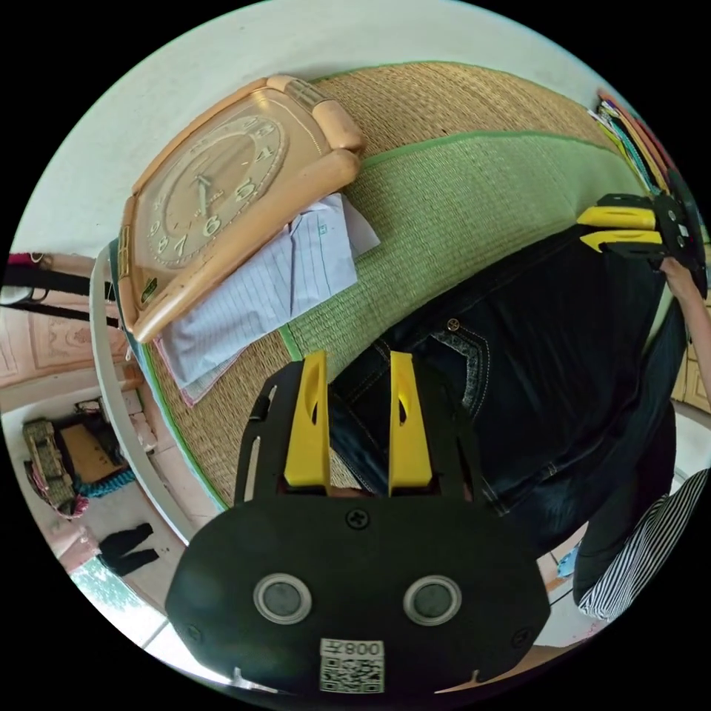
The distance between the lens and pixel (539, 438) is 18.9cm.
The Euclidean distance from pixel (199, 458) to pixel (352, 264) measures 36.6cm.
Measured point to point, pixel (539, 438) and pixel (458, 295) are 20.4cm apart.
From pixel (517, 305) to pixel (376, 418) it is 18.9cm.
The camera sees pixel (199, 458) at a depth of 26.1cm.
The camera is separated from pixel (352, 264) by 17.2cm.
